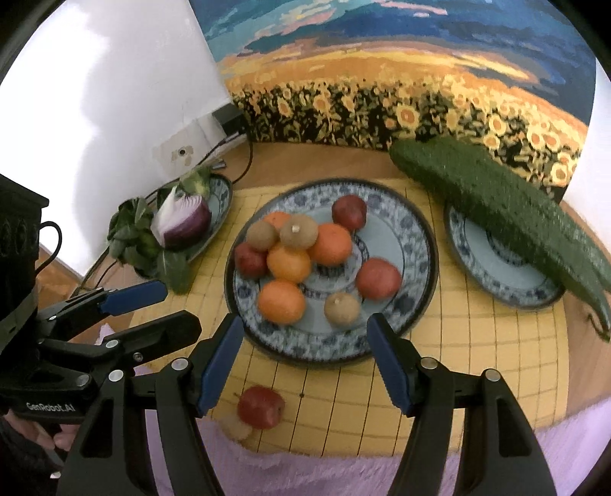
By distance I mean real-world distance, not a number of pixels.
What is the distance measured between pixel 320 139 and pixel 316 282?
22.2 centimetres

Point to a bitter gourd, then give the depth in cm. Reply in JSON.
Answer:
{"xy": [504, 206], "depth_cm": 12.4}

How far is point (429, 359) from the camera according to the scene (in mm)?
75

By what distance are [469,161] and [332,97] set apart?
17.9 centimetres

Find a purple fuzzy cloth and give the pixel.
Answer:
(344, 473)

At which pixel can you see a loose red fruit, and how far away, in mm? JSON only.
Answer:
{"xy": [261, 406], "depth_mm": 122}

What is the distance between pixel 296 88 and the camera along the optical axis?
249mm

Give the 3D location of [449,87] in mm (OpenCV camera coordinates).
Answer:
(141, -166, 153)

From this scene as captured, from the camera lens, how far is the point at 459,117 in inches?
6.83

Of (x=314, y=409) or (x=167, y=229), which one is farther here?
(x=167, y=229)

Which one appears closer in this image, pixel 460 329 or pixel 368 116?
pixel 460 329

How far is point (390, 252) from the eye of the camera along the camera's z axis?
18.1 cm

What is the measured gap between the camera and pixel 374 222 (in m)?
0.201

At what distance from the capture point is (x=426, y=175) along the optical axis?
0.170m

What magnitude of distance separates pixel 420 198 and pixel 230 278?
0.195m

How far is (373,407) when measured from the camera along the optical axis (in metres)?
0.128

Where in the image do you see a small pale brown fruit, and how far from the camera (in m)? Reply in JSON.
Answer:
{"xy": [238, 426], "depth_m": 0.126}

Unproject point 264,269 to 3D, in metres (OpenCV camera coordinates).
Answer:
(-0.033, 0.011, 0.184)

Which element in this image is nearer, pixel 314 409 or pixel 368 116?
pixel 314 409

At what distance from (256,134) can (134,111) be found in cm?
22.1

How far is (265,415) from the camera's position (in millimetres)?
119

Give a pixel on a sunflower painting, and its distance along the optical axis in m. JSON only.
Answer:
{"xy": [382, 76], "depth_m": 0.185}

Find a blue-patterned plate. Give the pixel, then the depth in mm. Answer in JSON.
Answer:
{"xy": [405, 229], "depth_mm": 183}
